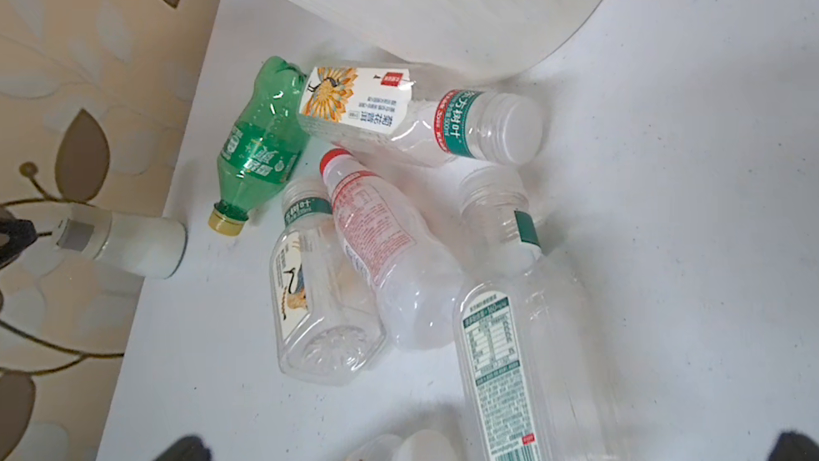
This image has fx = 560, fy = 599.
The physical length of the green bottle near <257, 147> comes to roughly 6.3 inches.
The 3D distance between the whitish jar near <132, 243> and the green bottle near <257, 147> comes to 8.7 inches.
